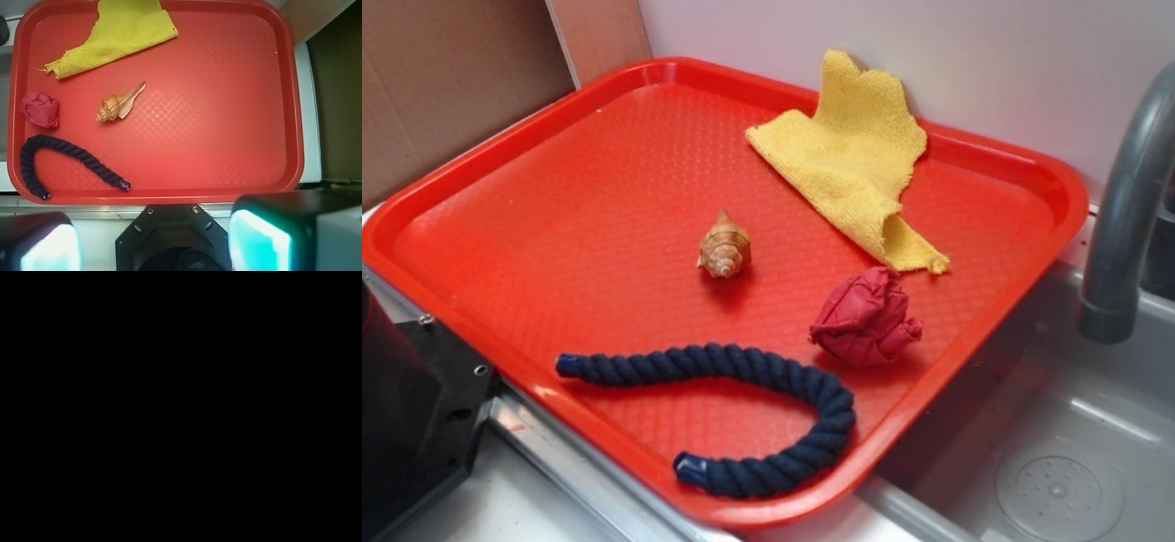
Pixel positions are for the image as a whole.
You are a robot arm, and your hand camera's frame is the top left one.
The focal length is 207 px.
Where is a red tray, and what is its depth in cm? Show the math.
Position in the image: (230, 94)
Opposite edges: (9, 102), (299, 102)
Span in the image = 299 - 9 = 290 px
Actual span ≈ 42.4 cm
Distance from the camera = focal length * actual span / span in the image = 207 * 42.4 / 290 = 30.3 cm
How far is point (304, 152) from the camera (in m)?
0.301
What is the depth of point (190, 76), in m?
0.303
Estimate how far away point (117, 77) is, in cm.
30.0
